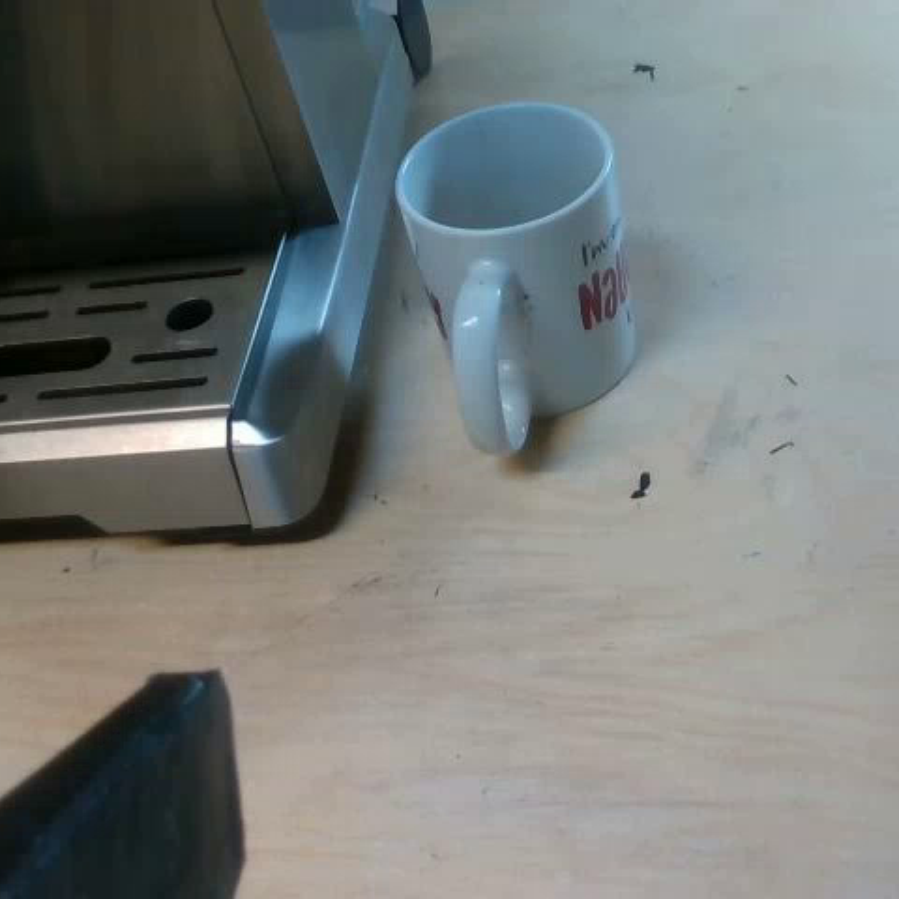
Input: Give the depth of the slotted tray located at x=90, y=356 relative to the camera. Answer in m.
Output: 0.448 metres
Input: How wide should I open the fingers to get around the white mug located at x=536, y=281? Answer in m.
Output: 0.076 metres
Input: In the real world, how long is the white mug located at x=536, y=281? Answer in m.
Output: 0.122 metres
